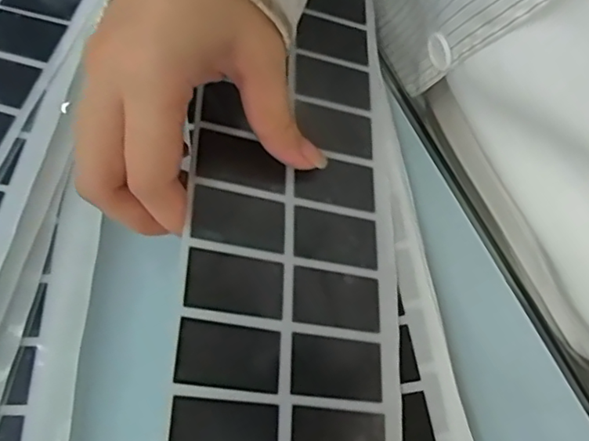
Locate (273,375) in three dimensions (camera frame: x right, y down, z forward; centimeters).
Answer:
(-0.8, 6.0, 21.8)

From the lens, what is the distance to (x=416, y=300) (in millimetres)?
257

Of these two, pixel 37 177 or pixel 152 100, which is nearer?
pixel 152 100

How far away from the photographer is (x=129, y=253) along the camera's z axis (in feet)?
0.875

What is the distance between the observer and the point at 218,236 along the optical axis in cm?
23.3

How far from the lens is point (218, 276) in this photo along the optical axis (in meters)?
0.225

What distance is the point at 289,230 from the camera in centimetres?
24.7

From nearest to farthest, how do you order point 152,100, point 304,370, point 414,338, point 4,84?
point 152,100
point 304,370
point 414,338
point 4,84

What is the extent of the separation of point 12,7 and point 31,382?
0.195 meters

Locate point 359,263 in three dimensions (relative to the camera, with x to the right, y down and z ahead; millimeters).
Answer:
(29, 19, 255)

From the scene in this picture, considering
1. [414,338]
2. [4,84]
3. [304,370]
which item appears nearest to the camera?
[304,370]

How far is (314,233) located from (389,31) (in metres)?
0.139

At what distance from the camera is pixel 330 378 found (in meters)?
0.227

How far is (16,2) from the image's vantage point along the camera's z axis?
0.303 metres

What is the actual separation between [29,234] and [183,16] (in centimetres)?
12.6

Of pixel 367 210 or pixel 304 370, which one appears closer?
pixel 304 370

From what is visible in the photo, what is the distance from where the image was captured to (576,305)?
10.72 inches

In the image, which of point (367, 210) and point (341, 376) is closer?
point (341, 376)

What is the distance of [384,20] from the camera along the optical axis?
326mm

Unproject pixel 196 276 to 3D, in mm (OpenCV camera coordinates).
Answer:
(-38, 22, 222)

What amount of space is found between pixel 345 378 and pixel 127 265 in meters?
0.114

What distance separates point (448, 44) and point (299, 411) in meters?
0.172

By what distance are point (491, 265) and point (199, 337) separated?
6.27 inches
